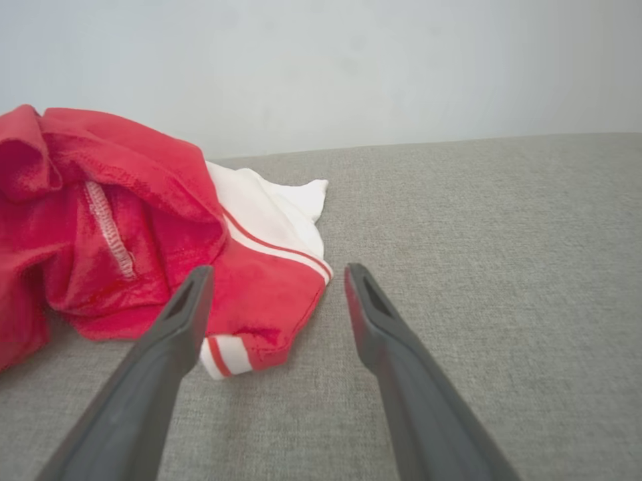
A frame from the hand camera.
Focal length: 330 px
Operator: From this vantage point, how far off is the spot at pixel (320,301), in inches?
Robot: 6.8 inches
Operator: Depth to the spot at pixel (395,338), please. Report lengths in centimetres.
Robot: 8.1 centimetres
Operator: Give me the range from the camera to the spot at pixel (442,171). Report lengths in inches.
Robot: 11.1 inches
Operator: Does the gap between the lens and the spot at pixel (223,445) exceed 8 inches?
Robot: no
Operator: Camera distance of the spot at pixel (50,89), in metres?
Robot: 0.468 metres
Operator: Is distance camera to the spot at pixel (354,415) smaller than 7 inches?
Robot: yes
